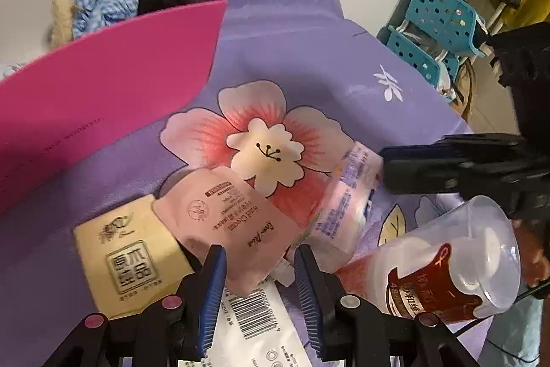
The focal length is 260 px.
Prompt: Up or down in the image: which way must the white packet at [260, 364] move to reach the pink box at [58, 124]?
a: up
b: down
Response: a

Prompt: In the image, is the tan tissue pack at [131, 261] down or up with respect to the white packet at [260, 364]?
a: up
b: down
Response: a

Prompt: Considering only the vertical axis of the image, is the blue checked cloth at [101, 4] down or up from the pink box at [58, 124]?
a: up
b: down
Response: a

Prompt: To sit in the horizontal centre of the image, should the red label at [444, 269] move right or left?
a: right
b: left
Response: b

Prompt: To put the pink sachet at [234, 222] where the blue checked cloth at [101, 4] is, should it go right or left in the photo?
a: right
b: left
Response: b

Prompt: From this view, does the pink sachet at [234, 222] appear narrower than 10 centimeters?
a: No
b: Yes
Response: b

Prompt: The red label at [444, 269] is fixed in place. Closer to the camera or farther from it: which way does the pink box at [58, 124] have to go to reach it?
a: farther
b: closer
Response: b

